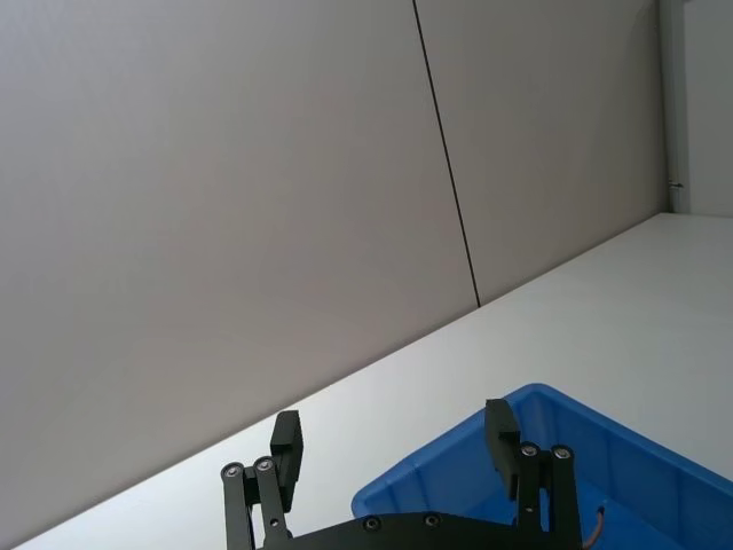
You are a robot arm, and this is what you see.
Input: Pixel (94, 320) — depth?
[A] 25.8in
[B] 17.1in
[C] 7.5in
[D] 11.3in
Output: B
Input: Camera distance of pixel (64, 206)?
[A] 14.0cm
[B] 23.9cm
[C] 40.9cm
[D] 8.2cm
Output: C
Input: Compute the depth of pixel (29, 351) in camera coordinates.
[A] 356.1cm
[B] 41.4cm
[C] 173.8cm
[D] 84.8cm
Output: B
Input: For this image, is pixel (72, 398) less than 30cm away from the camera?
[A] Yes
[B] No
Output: B
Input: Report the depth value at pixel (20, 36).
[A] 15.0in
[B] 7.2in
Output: A
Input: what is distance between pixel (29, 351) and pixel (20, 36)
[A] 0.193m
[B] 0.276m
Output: B
